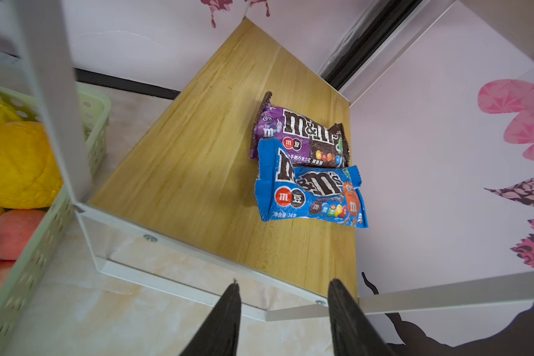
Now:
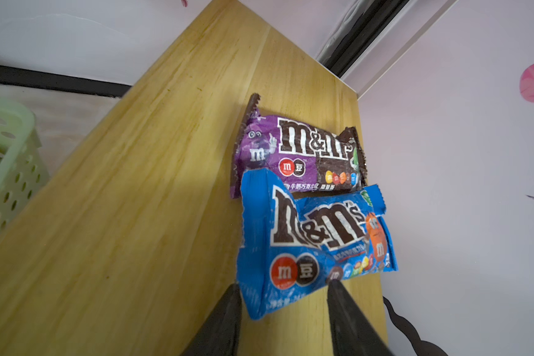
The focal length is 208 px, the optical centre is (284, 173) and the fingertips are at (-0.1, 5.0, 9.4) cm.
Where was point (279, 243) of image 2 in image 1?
[281, 180]
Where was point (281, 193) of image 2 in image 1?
[283, 154]
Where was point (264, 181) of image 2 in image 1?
[272, 145]
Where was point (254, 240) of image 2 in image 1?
[266, 177]
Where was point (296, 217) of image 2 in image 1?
[292, 173]
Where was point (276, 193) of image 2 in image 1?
[280, 152]
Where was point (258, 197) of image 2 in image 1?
[269, 154]
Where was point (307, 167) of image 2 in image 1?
[303, 145]
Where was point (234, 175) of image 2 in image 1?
[253, 142]
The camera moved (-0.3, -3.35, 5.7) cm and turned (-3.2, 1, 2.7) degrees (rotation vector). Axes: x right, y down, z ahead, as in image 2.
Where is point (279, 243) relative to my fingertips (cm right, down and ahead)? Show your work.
Same point in image 1: (281, 180)
Lens distortion: small
Corrected for the turn = (281, 180) rotated by (3.2, -1, -2.7) degrees = (277, 169)
Parallax in y = 169 − 243 = -74 px
Pixels from centre = 169 − 173 = -4 px
Depth = (focal length × move down − pixels from centre × move ahead) / parallax = (208 × (-3.35) − (-4) × 5.7) / (-74) = (-696.8 − (-22.8)) / (-74) = -674 / (-74) = 9.1 cm
Right of the camera ≈ -0.2 cm
Down from the camera ≈ 2.9 cm
Offset = (right, down, depth) − fingertips = (-0.2, 2.9, 9.1) − (-0.1, 5.0, 9.4) = (-0.1, -2.1, -0.3) cm
Between the fingers? no
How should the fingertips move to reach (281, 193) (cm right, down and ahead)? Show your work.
Same point in image 1: (283, 154)
Lens distortion: small
Corrected for the turn = (283, 154) rotated by (3.2, -1, -2.7) degrees = (278, 142)
Parallax in y = 142 − 193 = -51 px
Pixels from centre = 142 − 173 = -31 px
Depth = (focal length × move down − pixels from centre × move ahead) / parallax = (208 × (-3.35) − (-31) × 5.7) / (-51) = (-696.8 − (-176.7)) / (-51) = -520.1 / (-51) = 10.2 cm
Right of the camera = (x − centre x) × depth / focal length = (281 − 284) × 10.2 / 208 = -0.1 cm
Down from the camera = (y − centre y) × depth / focal length = (193 − 173) × 10.2 / 208 = 1.0 cm
Offset = (right, down, depth) − fingertips = (-0.1, 1.0, 10.2) − (-0.1, 5.0, 9.4) = (0.0, -4.0, 0.8) cm
Between the fingers? no
